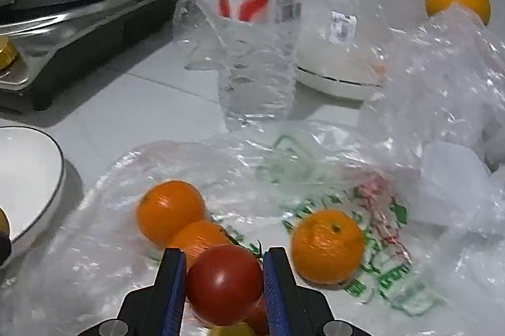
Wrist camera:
In a photo editor, should I drag the small red tomato at x=223, y=290 left or right to bring it horizontally closer to the large orange at x=325, y=243?
Right

Which side of the white plate at x=15, y=163 would you tap to send it away from the middle of the picture, left or right?
Right

If a second camera were placed far out along the first camera's view direction, facing back at it, which object would it see as closer, the large orange at x=325, y=243 or the small red tomato at x=223, y=290?
The large orange

Along the camera's left-right direction, which way would the large orange at x=325, y=243 have to move to get farther from the small red tomato at x=223, y=290: left or right?
Right

